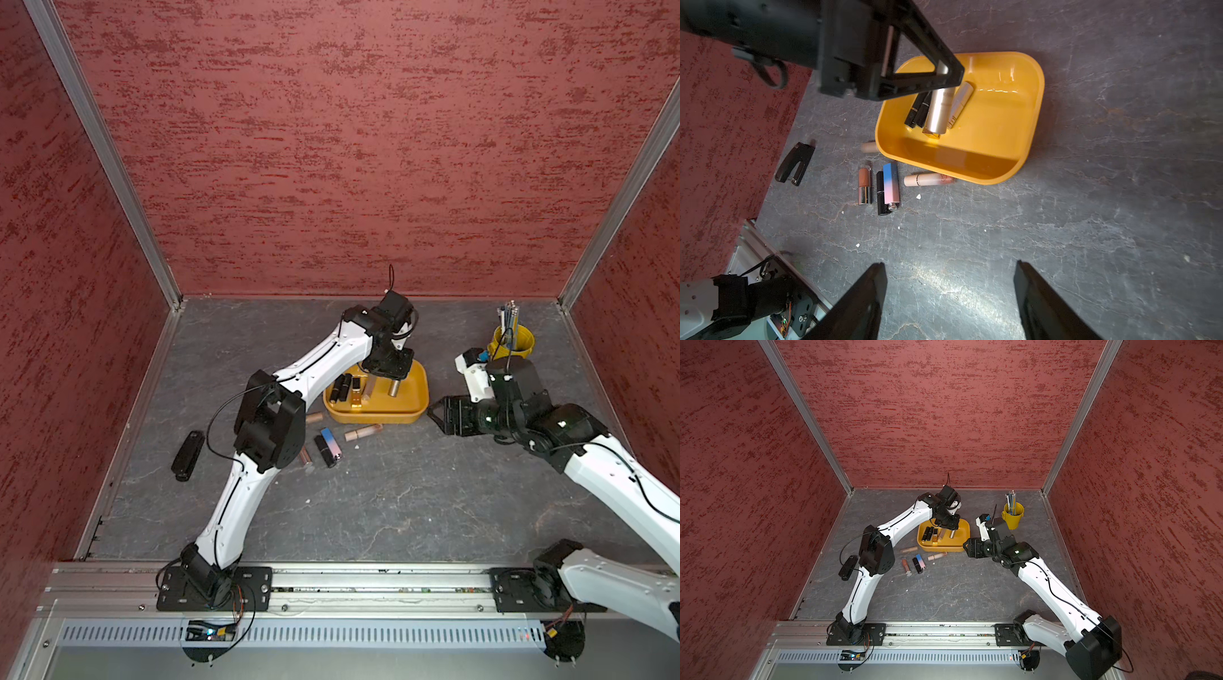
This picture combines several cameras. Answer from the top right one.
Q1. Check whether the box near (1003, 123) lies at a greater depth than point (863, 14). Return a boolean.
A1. true

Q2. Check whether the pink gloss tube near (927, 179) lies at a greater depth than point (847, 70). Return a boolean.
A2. true

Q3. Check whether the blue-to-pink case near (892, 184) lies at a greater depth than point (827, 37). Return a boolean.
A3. true

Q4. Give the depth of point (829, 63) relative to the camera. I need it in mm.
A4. Around 93 millimeters.

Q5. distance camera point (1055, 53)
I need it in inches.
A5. I'd estimate 11.3 inches.

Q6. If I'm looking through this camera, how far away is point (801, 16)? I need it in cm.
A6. 10.0 centimeters or so.

